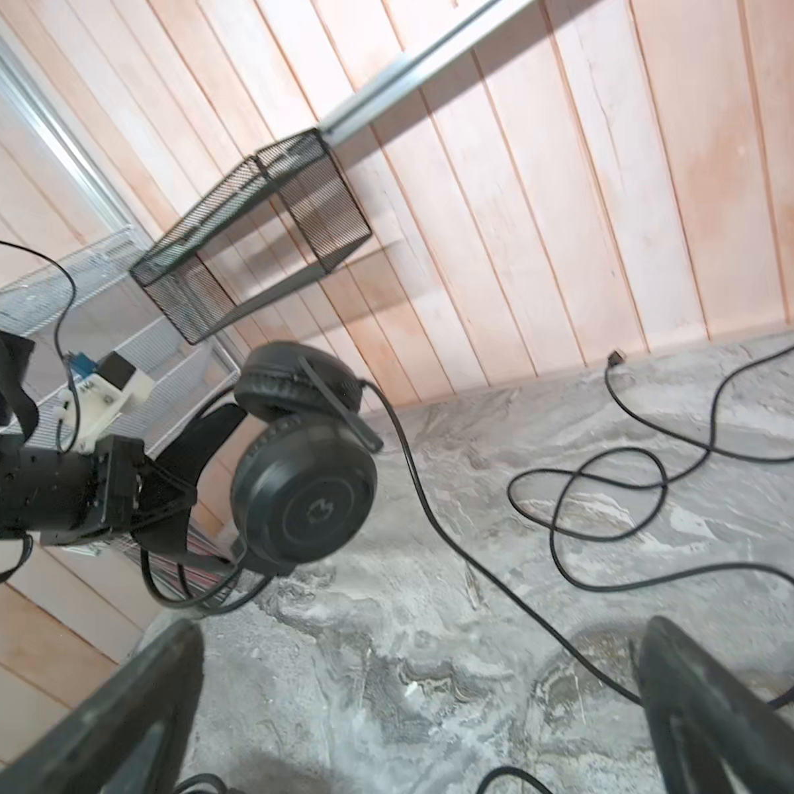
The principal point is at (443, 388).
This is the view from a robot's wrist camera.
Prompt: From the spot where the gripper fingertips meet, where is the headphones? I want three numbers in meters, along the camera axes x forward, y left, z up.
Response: (0.184, 0.069, -0.004)

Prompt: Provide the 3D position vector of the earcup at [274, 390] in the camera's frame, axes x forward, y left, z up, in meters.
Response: (0.312, 0.100, -0.001)

